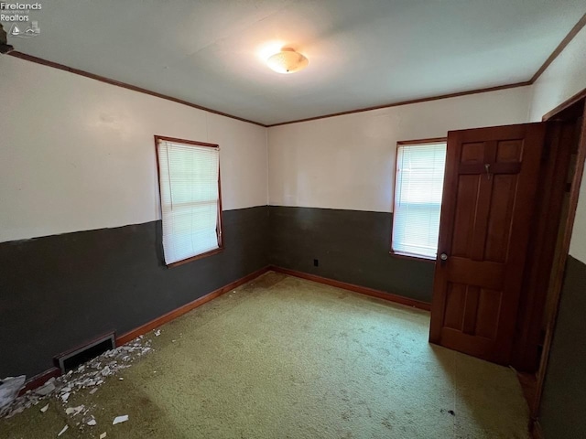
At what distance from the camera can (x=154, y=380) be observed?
6.50ft

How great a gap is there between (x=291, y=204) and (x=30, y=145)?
2.94 metres

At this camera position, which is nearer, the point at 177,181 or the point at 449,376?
the point at 449,376

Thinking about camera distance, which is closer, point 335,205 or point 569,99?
point 569,99

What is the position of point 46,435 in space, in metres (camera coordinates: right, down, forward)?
(-1.56, 1.37, 1.56)

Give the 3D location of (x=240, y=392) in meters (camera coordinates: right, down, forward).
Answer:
(-0.40, 1.32, 1.86)

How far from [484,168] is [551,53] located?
87 centimetres

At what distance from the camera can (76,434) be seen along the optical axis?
1.56m

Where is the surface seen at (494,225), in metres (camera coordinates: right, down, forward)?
(1.70, 0.05, 2.07)

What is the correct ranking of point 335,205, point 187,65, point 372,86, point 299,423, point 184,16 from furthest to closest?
point 335,205
point 372,86
point 187,65
point 299,423
point 184,16

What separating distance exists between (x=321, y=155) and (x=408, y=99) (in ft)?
4.21

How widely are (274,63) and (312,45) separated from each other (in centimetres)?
29

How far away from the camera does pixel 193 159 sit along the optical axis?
2.94 meters

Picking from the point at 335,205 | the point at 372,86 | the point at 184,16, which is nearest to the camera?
the point at 184,16

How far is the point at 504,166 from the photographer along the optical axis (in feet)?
6.50

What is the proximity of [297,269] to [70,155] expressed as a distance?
3.15m

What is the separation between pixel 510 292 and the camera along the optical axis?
2.04 meters

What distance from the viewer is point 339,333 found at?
260 centimetres

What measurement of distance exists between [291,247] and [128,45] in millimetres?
3154

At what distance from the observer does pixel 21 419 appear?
1.66 metres

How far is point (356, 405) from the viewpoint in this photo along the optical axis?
1751 millimetres

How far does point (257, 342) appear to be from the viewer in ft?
8.08
